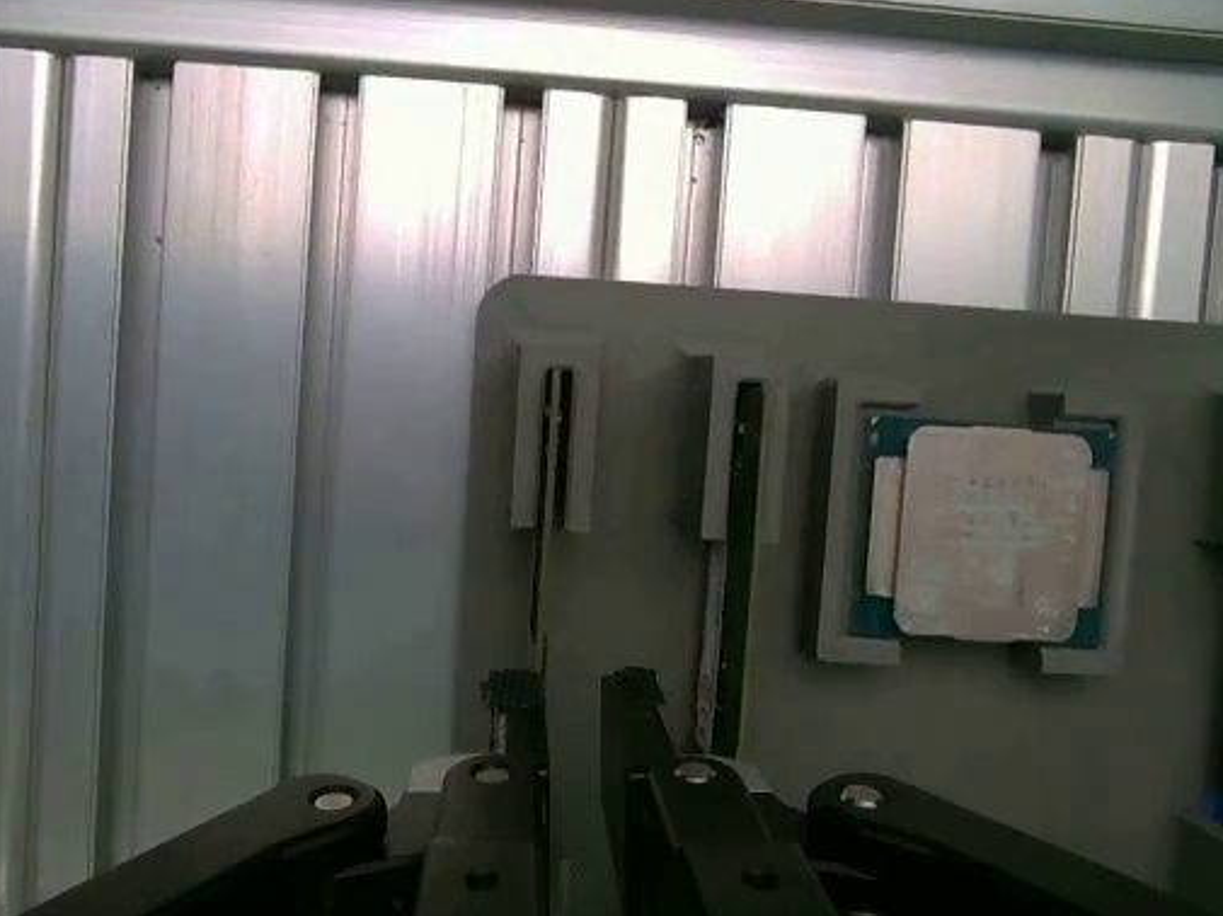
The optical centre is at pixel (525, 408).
Q: The camera defines the axes x right, y down, z forward. What's the position of the processor chip relative to it in centimetres?
A: (9.3, 2.5, 19.1)
Q: Using a camera-centered coordinate system with x right, y down, z forward, where is the ram, in centimetres?
A: (0.3, 2.7, 18.6)
